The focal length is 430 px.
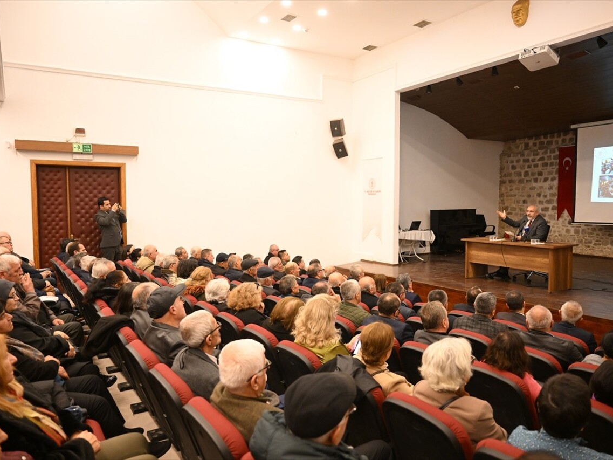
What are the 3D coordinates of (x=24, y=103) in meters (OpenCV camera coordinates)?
(-4.65, -2.08, 7.27)

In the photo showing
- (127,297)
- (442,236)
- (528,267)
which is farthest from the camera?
(442,236)

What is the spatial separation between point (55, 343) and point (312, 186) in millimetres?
7824

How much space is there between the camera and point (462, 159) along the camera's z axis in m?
12.8

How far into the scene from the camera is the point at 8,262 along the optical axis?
3517 millimetres

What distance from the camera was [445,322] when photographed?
2.93 meters

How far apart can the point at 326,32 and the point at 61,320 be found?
740 centimetres

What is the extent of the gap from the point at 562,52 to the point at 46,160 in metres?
9.26

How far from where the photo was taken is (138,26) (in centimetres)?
814

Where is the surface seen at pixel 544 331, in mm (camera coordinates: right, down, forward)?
(1735, 739, 3086)

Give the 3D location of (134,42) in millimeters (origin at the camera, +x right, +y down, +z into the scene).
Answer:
(-3204, -3492, 8147)

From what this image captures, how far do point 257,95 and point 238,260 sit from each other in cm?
480

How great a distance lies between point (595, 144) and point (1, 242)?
1211cm

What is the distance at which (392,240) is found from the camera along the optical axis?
9.52 metres

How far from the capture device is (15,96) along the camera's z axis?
23.6 ft

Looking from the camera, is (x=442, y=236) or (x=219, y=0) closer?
(x=219, y=0)

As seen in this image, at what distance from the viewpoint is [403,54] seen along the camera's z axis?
359 inches

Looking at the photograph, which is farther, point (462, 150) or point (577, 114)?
point (462, 150)

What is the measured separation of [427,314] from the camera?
115 inches

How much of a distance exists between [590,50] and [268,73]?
6249 mm

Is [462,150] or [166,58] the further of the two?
[462,150]

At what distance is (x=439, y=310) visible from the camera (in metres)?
2.91

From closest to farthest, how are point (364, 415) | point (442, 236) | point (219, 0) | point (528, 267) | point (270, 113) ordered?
point (364, 415) < point (528, 267) < point (219, 0) < point (270, 113) < point (442, 236)
